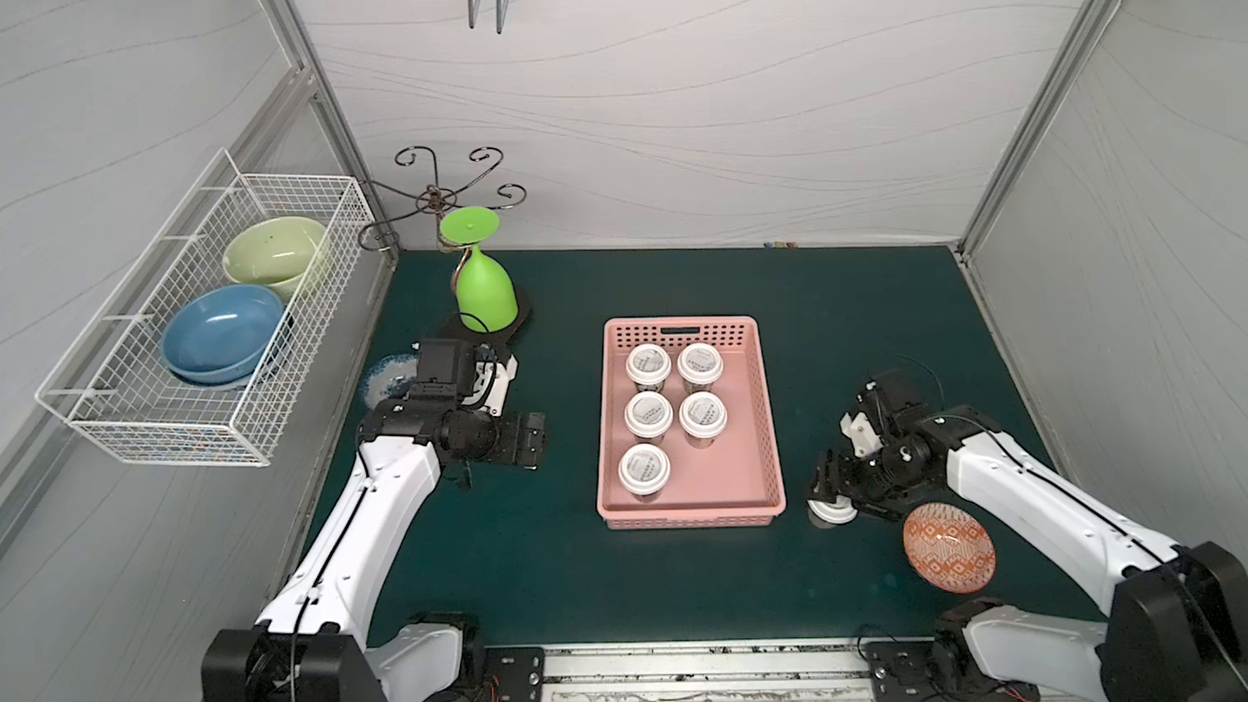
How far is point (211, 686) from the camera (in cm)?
38.9
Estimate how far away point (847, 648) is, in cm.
79.0
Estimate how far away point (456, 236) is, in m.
0.774
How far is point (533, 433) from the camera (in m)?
0.750
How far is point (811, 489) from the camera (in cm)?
82.9
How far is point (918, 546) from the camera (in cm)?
85.3
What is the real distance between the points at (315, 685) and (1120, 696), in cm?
56.5
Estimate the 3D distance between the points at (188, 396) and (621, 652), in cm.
59.0
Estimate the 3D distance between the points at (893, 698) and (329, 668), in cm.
65.7
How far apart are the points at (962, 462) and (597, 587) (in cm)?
50.1
